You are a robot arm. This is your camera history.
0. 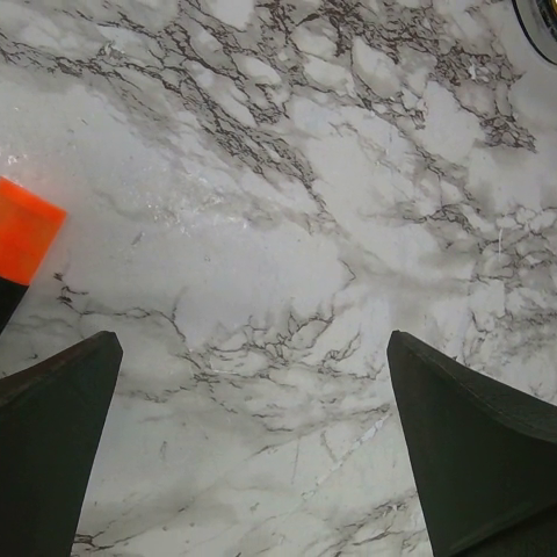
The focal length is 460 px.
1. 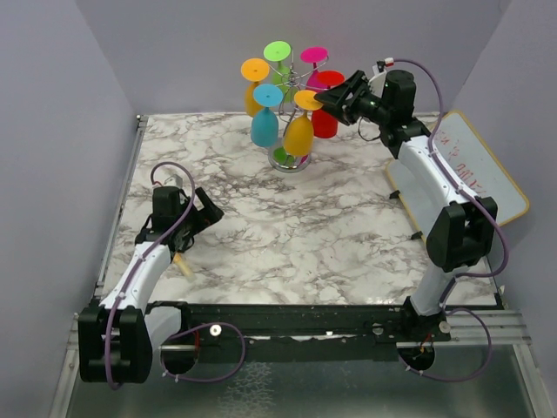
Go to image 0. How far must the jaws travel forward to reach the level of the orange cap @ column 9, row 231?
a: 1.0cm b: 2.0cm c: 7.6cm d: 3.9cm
d
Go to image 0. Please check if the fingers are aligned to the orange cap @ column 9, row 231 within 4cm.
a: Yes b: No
b
